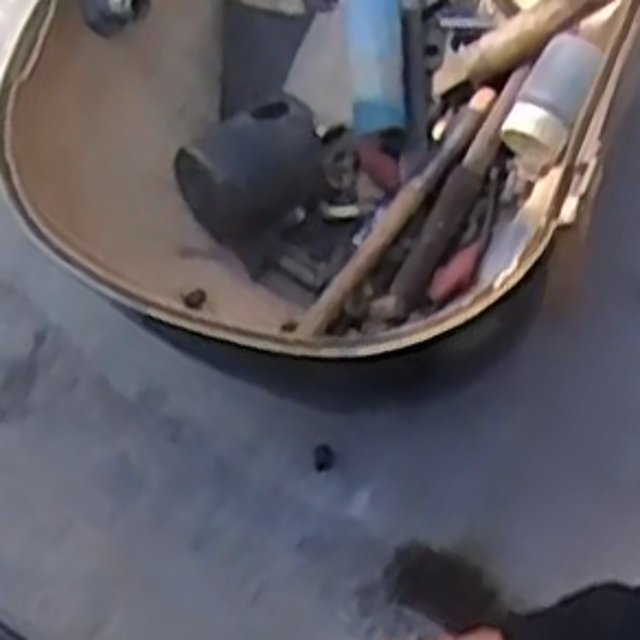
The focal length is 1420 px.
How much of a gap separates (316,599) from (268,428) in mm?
106

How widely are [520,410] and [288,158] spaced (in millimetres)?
199

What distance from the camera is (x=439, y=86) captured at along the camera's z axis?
2.929ft

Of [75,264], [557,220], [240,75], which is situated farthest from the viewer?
[240,75]

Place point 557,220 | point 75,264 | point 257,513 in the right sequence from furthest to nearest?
point 257,513
point 75,264
point 557,220

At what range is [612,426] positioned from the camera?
0.794 meters

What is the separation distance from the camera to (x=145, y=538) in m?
0.788

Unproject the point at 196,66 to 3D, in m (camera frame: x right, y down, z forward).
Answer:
(-0.075, -0.154, 0.873)

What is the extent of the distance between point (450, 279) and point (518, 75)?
14.4cm

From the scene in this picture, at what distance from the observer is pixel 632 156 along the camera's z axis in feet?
2.806

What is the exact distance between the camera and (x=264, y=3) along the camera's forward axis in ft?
3.009

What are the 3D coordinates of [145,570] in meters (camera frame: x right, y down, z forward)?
(-0.094, 0.136, 0.776)

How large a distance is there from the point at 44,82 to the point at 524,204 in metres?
0.293

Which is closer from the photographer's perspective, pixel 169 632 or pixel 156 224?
pixel 169 632

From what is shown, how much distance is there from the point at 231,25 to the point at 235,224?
14.8 cm

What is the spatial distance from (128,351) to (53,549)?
12.8 cm

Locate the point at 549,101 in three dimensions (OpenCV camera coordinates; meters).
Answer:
(0.134, -0.128, 0.825)

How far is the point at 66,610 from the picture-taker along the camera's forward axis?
0.764 m

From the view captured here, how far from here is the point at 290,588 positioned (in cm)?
76.2

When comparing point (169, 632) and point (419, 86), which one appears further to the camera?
point (419, 86)

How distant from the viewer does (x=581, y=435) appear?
79.0cm

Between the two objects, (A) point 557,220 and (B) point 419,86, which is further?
(B) point 419,86

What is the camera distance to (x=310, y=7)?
0.937m
